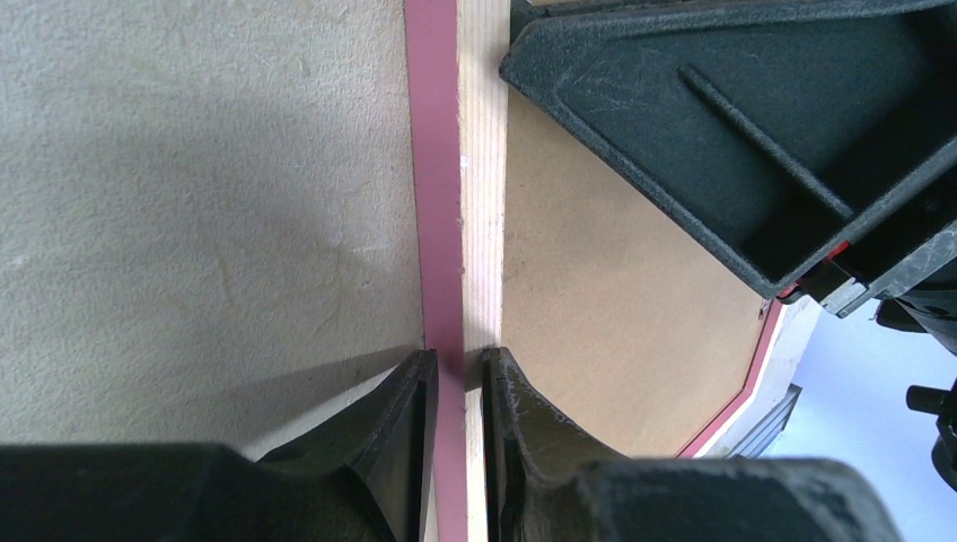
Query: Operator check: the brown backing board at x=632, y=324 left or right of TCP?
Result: right
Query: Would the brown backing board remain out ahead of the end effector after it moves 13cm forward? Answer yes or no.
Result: no
